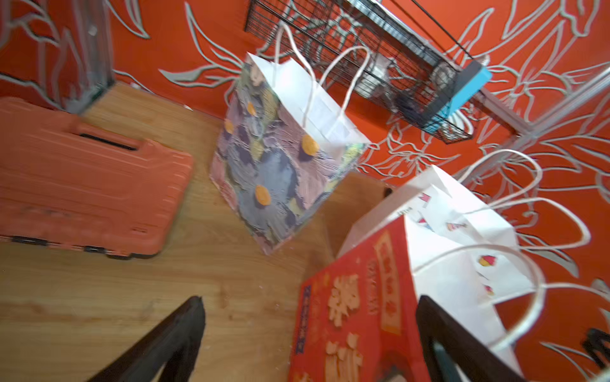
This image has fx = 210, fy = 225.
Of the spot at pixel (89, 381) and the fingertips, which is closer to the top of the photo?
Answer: The fingertips.
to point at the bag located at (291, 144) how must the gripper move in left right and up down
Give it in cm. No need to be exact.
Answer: 2 cm left and 0 cm up.
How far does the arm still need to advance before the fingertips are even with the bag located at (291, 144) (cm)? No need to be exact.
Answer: 22 cm.
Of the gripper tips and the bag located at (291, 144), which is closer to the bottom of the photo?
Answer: The gripper tips.
